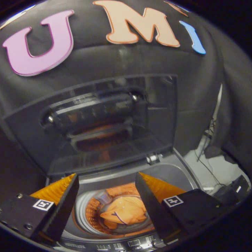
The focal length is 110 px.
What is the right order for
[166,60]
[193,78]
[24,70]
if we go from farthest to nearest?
[193,78]
[166,60]
[24,70]

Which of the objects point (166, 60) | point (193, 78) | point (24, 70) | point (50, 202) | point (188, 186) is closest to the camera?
point (50, 202)

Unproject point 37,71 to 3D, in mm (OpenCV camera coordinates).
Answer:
(-274, -214, 247)

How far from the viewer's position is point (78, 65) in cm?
29.3

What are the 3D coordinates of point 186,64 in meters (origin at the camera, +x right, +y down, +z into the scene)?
(0.292, -0.321, 0.394)

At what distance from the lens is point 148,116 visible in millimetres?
218

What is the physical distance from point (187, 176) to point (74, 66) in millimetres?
459

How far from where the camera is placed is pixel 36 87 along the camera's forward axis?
11.23 inches

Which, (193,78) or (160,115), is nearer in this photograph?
(160,115)

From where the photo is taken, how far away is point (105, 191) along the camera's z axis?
209 millimetres

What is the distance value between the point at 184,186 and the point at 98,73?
0.43m

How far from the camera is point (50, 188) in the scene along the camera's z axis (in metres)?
0.08

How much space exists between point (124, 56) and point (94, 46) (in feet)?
0.35

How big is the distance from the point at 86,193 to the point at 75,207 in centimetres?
4.7

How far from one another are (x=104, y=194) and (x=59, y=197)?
0.528 ft

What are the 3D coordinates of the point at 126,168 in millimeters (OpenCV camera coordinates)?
(3, 114, 256)

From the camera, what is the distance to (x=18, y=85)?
24.8 cm

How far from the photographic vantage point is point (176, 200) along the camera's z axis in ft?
0.22

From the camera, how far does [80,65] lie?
11.58 inches

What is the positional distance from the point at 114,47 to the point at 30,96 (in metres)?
0.35

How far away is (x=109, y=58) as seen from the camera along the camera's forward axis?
30.5 centimetres

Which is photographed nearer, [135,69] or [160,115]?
[160,115]

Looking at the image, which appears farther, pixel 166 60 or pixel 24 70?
pixel 166 60
